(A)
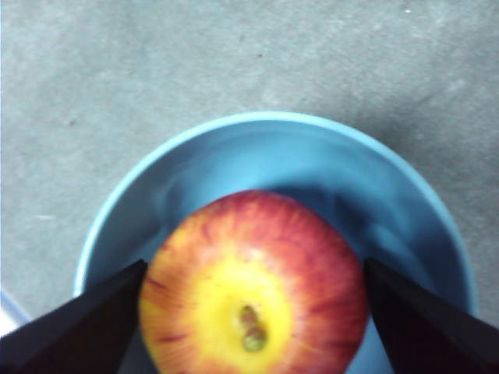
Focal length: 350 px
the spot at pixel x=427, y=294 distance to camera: 3.7 in.
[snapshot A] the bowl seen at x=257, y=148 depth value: 5.1 in.
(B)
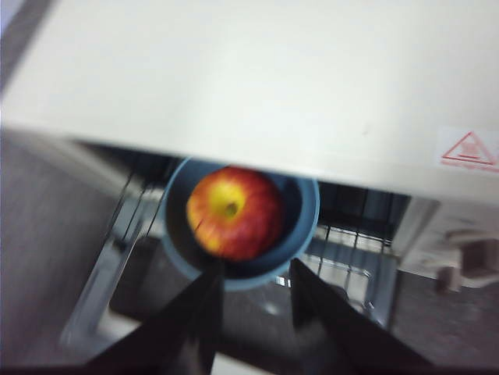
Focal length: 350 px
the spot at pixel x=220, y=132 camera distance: 7.6 in.
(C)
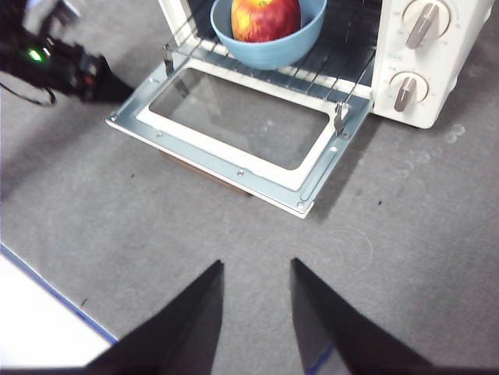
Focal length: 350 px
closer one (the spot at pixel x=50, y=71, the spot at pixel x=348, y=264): The spot at pixel x=348, y=264.
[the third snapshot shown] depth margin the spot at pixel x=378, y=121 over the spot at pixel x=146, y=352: 14.3 in.
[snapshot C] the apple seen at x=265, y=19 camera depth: 13.8 in.
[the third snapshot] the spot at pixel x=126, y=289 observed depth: 14.8 in.
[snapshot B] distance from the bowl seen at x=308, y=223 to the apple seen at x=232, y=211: 2.1 in.
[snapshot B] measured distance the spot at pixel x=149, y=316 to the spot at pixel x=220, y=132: 10.4 in.
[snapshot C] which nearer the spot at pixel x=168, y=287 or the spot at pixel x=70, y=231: The spot at pixel x=168, y=287.
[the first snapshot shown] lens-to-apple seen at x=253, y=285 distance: 3.8 in.
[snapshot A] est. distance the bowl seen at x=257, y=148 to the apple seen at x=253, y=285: 2.1 in.
